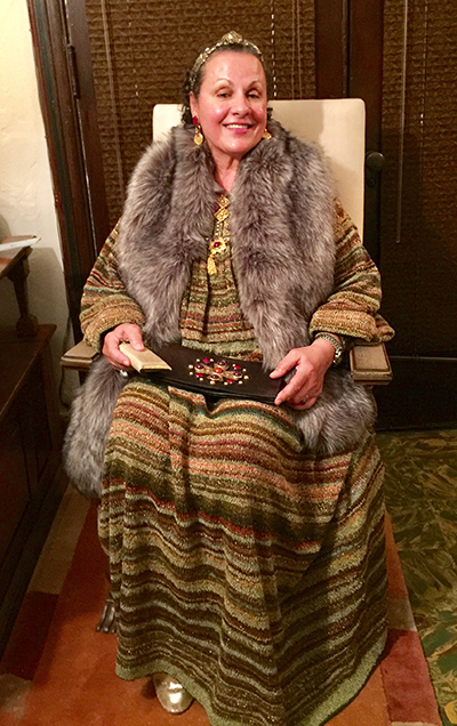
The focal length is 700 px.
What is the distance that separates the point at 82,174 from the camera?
2.30 metres

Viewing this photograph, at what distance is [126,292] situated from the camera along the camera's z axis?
186 centimetres

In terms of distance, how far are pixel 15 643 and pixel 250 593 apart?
0.76 m

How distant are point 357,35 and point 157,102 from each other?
26.0 inches

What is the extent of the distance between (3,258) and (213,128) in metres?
0.74

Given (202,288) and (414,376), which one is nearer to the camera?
(202,288)

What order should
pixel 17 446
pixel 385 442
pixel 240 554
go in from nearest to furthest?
pixel 240 554
pixel 17 446
pixel 385 442

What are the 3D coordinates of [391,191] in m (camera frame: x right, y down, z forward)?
(0.55, -0.59, 2.37)

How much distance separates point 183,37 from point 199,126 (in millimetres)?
512

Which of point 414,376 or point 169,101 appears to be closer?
point 169,101

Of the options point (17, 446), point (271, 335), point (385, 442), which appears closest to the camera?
point (271, 335)

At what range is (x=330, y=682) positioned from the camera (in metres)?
1.59

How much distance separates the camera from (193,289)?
177 cm

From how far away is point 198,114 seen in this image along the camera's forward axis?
1825mm

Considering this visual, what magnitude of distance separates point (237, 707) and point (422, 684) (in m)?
0.45

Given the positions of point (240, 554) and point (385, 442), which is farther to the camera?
point (385, 442)

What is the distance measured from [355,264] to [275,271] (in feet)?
0.80

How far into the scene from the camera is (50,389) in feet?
7.62

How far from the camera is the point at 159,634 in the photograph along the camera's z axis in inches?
63.7

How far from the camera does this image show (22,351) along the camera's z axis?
2.14 meters

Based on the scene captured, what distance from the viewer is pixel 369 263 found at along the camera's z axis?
181 cm

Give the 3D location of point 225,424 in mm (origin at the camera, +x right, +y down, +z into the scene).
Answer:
(-6, 132, 1501)

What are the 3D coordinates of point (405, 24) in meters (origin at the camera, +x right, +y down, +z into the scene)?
(0.55, -1.05, 2.16)
